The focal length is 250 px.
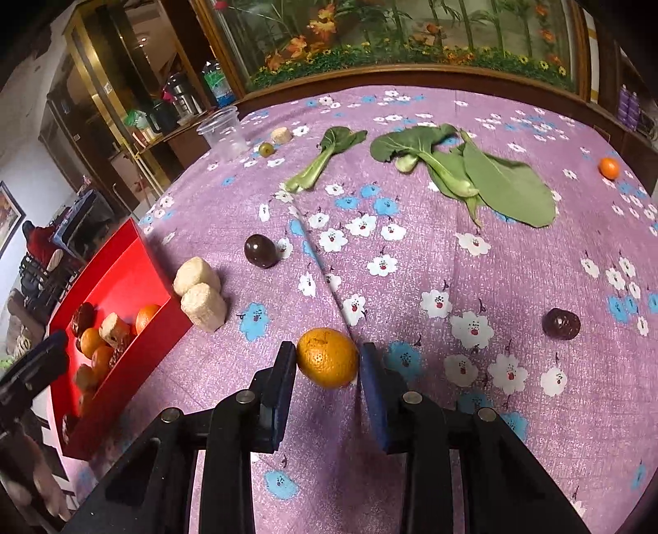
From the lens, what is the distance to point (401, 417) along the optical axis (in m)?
0.072

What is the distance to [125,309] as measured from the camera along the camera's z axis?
0.219 m

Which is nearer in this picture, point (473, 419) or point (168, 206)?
point (473, 419)

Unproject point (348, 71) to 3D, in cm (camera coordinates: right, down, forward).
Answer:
(10.4, -95.1, 83.1)

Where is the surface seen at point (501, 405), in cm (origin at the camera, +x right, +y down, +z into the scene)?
(9.4, 6.5, 9.9)

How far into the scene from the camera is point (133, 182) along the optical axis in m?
3.067

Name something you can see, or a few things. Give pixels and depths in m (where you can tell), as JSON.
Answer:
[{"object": "orange", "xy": [328, 357], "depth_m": 0.113}, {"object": "box", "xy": [123, 263], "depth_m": 0.273}, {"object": "dark date", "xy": [560, 323]}, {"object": "green fruit", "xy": [266, 149], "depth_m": 0.323}, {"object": "dark plum", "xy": [260, 251], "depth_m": 0.188}]

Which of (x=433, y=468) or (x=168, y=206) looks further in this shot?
(x=168, y=206)

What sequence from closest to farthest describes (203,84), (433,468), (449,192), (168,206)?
(433,468)
(449,192)
(168,206)
(203,84)

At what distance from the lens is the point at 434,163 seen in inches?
8.13

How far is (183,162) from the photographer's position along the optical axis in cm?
139.7

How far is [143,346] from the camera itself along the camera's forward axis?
0.511 ft

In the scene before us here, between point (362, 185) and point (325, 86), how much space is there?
1.098 meters

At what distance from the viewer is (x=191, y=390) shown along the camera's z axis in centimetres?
15.2

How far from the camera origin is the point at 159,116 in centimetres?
106.7

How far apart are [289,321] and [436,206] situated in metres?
0.148

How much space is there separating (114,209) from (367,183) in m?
4.046

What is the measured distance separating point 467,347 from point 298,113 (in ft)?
1.645
